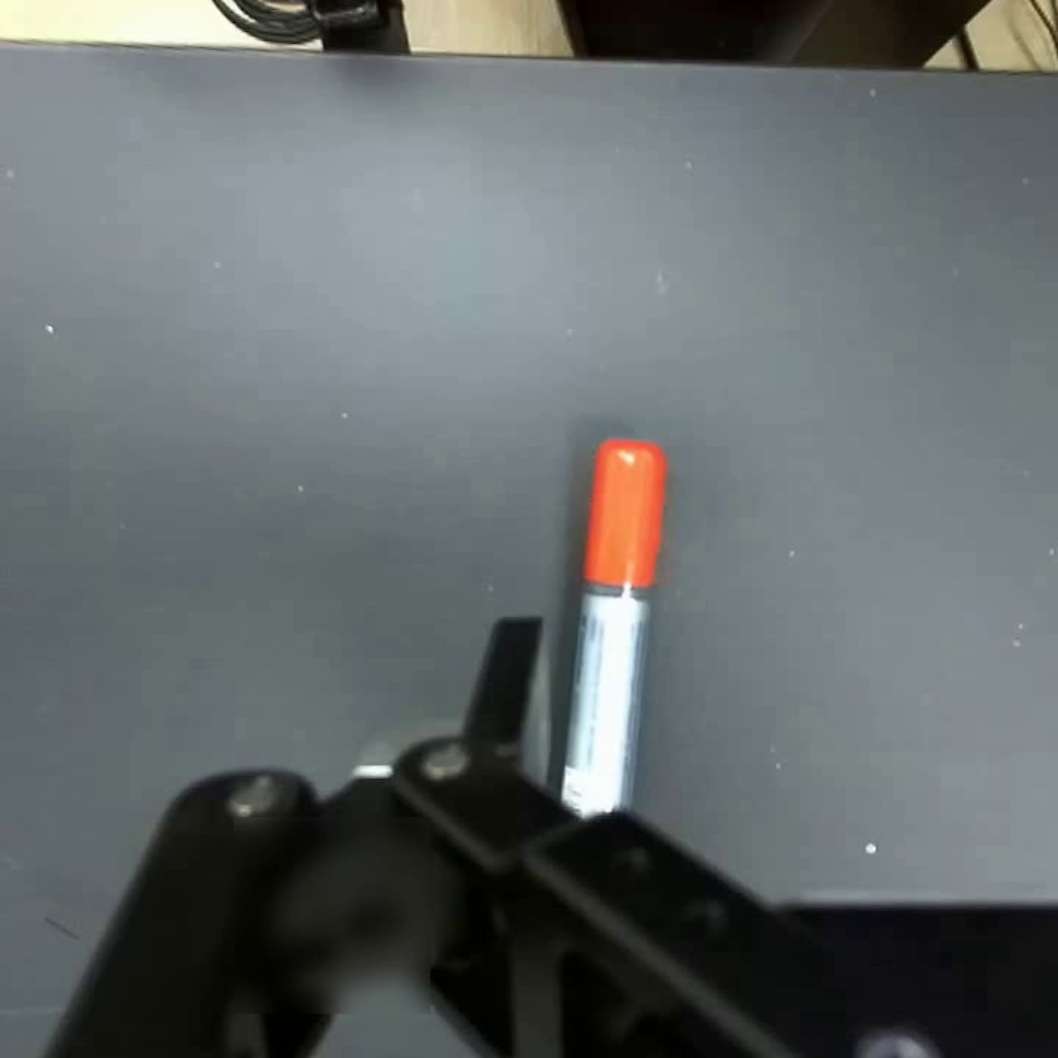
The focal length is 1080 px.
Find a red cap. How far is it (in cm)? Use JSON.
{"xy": [631, 460], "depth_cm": 27.2}
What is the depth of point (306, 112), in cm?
27.1
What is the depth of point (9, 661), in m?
0.28
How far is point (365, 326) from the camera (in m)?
0.28
